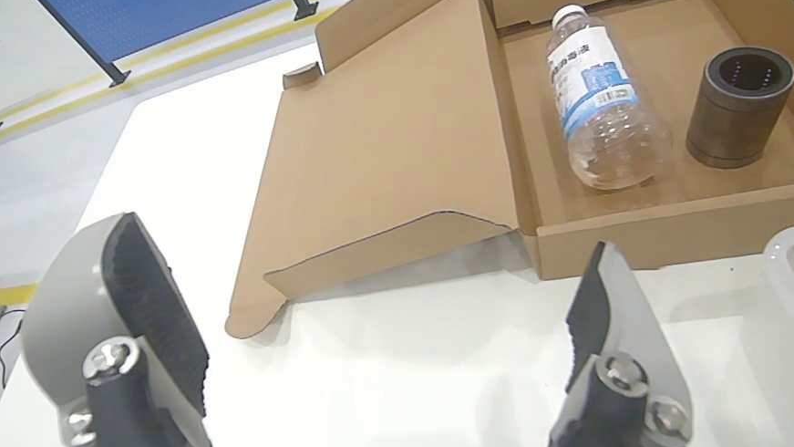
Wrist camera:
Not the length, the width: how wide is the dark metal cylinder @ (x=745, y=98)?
5.0cm

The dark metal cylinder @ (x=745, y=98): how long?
8.3cm

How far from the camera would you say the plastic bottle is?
29.2cm

